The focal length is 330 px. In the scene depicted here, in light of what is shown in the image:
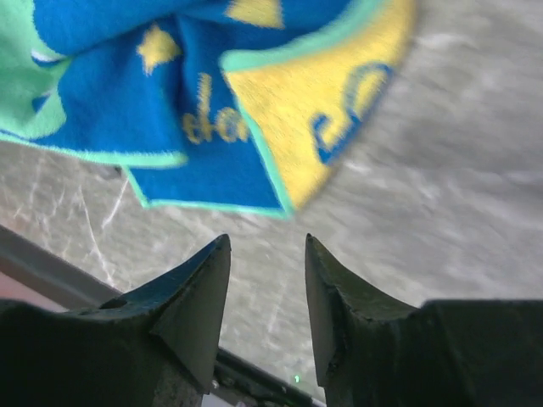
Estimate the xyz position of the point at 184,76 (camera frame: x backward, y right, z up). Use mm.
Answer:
(-185, -52, 70)

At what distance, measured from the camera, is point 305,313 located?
28.6 centimetres

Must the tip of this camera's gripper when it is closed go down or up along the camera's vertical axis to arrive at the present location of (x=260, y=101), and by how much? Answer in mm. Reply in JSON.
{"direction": "up", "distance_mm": 72}

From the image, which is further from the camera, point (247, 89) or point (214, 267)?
point (247, 89)

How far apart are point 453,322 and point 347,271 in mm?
70

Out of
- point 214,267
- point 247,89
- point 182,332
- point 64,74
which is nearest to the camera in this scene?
point 182,332

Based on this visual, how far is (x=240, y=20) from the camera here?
15.5 centimetres

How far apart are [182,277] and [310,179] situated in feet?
0.392

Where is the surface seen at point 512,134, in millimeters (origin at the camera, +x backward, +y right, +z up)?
(-154, 109, 32)

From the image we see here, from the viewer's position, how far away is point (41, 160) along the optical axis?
0.304 metres

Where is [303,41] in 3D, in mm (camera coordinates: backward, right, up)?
(-154, 12, 74)

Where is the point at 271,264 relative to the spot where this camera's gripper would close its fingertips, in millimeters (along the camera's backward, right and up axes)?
(-117, 0, -31)

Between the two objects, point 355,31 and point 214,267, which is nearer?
point 214,267

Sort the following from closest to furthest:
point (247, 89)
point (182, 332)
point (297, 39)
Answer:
point (182, 332) → point (297, 39) → point (247, 89)

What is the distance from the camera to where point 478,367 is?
3.0cm

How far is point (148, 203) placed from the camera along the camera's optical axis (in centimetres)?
26.6

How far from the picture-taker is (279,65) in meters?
0.164

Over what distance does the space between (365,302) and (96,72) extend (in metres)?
0.196

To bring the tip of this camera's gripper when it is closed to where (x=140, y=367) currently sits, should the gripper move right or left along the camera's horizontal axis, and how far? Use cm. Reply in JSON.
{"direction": "left", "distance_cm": 1.9}

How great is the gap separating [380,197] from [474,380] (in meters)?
0.175

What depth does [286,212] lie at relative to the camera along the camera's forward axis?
22.7cm

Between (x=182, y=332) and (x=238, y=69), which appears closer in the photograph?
(x=182, y=332)

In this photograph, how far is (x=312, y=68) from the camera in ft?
0.529

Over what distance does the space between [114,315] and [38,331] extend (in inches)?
0.99

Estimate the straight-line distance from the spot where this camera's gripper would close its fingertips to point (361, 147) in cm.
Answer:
7.9

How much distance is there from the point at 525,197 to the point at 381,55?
0.337ft

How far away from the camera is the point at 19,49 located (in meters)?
0.206
